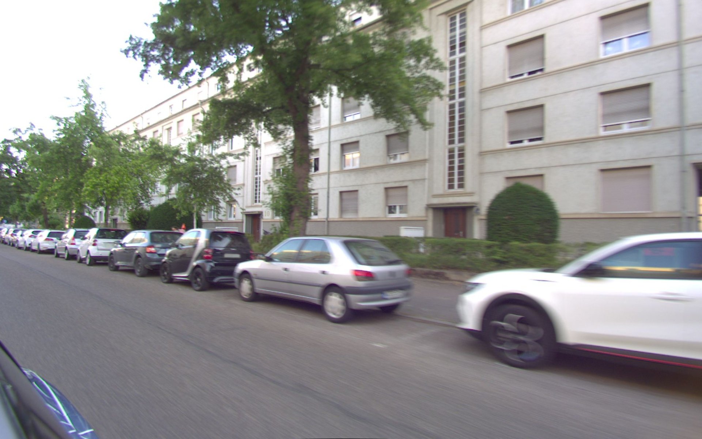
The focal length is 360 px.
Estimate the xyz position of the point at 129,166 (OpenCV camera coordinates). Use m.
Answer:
(-16.63, -3.85, 28.04)

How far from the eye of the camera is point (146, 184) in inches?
1242

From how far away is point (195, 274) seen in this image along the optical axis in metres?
8.82

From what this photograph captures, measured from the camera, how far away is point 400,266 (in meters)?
6.30

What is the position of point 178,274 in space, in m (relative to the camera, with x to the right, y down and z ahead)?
(-4.40, 1.43, 9.60)

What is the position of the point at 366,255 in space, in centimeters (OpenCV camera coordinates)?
(36, 60, 608)

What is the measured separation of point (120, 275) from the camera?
11968 millimetres

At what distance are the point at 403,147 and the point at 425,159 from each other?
177 centimetres

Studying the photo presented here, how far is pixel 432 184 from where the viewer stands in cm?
1922

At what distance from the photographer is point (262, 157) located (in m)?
29.6

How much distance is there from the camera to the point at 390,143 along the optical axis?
21.2 meters

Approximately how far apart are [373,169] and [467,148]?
5.65 m

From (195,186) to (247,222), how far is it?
1144 centimetres

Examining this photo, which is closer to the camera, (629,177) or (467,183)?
(629,177)

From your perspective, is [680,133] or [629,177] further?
[629,177]

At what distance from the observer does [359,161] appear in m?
22.4

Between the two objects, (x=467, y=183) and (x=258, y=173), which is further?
(x=258, y=173)

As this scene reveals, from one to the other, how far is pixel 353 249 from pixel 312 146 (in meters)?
8.74

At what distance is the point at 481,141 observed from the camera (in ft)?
57.4

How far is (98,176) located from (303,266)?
26.6 metres

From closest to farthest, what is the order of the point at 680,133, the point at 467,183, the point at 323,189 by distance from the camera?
1. the point at 680,133
2. the point at 467,183
3. the point at 323,189

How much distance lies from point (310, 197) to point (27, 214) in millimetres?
57928

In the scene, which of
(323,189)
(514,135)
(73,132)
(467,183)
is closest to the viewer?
(514,135)
